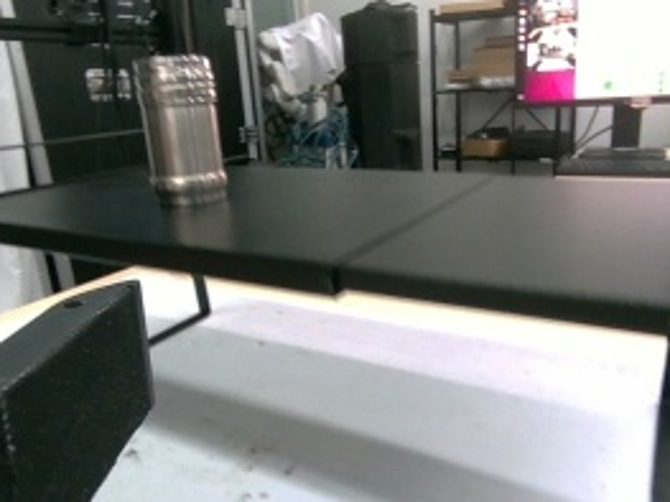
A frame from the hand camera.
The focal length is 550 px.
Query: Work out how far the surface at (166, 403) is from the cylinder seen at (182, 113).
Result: 206 millimetres
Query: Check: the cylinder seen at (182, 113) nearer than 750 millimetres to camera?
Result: yes
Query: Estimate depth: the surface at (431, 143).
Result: 3288 millimetres
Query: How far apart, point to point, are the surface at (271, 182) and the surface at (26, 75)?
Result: 1780 millimetres
